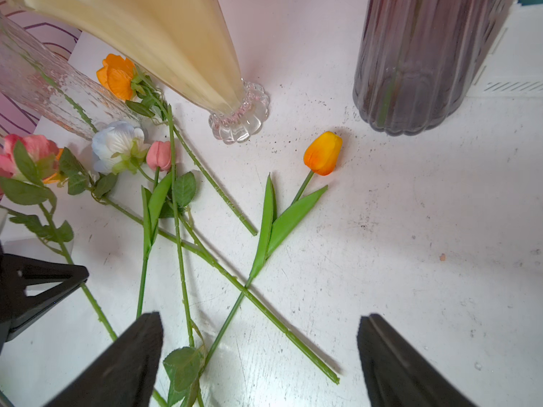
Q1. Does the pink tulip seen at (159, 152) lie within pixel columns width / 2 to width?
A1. No

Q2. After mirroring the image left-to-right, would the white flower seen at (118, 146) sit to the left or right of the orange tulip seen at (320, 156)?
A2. Right

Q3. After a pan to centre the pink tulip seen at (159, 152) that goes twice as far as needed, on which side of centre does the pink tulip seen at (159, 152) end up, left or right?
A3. Right

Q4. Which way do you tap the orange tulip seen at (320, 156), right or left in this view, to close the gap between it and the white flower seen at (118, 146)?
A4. Left

